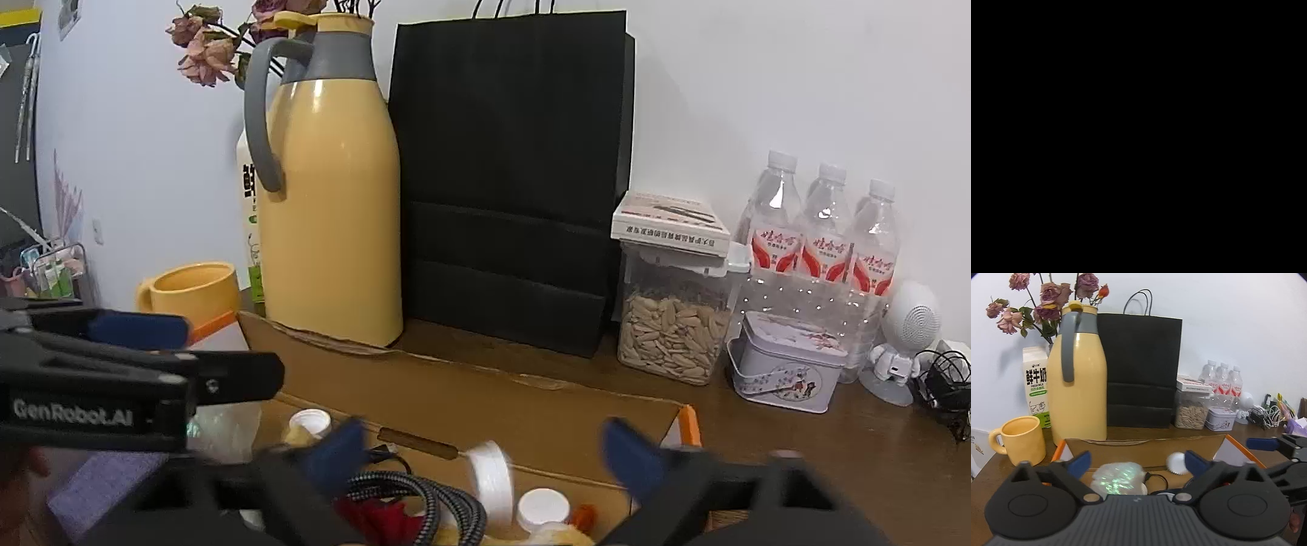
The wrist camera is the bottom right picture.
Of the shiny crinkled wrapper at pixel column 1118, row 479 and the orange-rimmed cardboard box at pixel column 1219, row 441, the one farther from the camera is the orange-rimmed cardboard box.
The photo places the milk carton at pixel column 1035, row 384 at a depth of 34.6 cm.
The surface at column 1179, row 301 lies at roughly 44.4 cm from the camera.
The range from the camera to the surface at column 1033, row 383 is 34.2 cm.
